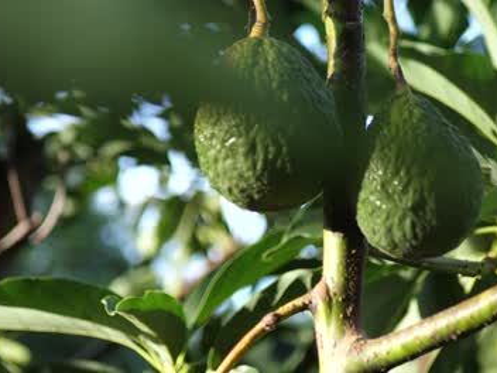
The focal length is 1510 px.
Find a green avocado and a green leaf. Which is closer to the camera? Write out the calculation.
Green avocado: pixel (267, 127), depth ≈ 85.7 cm
Green leaf: pixel (242, 273), depth ≈ 105.4 cm
Comparison: 85.7 < 105.4
Closer: green avocado
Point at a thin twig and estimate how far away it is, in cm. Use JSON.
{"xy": [449, 264], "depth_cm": 89.1}
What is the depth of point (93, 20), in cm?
68.0
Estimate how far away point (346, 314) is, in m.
0.816
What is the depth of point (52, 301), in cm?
102.7
